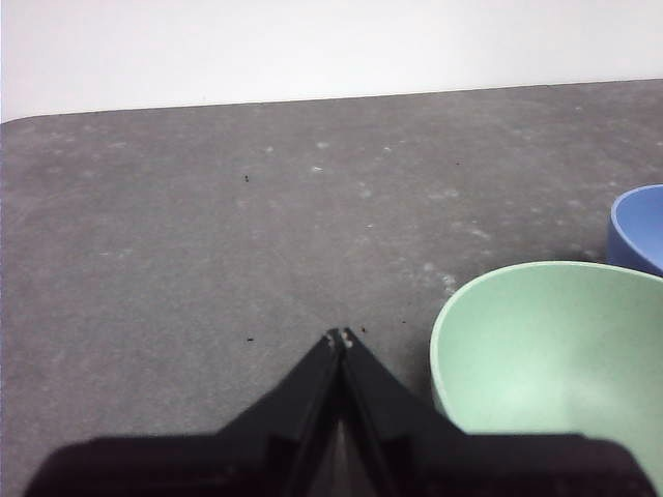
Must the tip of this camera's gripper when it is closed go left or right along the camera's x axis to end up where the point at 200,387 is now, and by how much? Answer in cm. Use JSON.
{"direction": "left", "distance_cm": 8.1}

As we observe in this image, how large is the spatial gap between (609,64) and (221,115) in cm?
68.3

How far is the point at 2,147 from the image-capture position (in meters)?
0.611

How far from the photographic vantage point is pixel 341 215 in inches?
17.57

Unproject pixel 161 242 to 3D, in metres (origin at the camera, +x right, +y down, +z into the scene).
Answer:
(-0.155, -0.006, 0.410)

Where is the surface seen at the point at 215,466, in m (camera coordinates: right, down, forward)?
(-0.014, 0.024, 0.053)

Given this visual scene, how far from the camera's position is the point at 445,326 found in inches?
8.37

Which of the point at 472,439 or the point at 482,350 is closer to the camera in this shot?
the point at 472,439

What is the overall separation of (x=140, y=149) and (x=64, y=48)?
23.3 centimetres

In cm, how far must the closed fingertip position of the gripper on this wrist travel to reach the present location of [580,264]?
16.7

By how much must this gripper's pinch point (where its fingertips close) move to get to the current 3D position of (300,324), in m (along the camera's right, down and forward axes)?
(-0.026, 0.025, 0.187)

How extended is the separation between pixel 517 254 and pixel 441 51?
0.514 metres

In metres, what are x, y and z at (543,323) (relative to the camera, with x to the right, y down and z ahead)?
(0.108, 0.040, 0.251)

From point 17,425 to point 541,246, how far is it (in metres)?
0.384

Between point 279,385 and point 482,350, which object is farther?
point 482,350

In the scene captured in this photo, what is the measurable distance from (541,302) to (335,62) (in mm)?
619

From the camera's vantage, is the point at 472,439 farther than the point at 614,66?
No

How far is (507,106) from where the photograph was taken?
2.413 ft

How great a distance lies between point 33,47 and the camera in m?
0.673

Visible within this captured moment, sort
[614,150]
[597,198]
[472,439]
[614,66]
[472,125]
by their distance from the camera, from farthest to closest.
[614,66]
[472,125]
[614,150]
[597,198]
[472,439]

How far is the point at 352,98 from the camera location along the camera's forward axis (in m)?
0.785

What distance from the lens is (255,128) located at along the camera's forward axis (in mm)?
661

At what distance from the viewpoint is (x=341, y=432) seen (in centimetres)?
13.0

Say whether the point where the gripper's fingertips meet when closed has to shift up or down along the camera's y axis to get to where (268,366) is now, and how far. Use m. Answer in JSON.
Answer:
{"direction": "down", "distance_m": 0.045}

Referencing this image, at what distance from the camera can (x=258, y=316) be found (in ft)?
1.074

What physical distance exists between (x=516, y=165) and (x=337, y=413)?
0.491 m

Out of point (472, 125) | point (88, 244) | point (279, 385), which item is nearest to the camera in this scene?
point (279, 385)
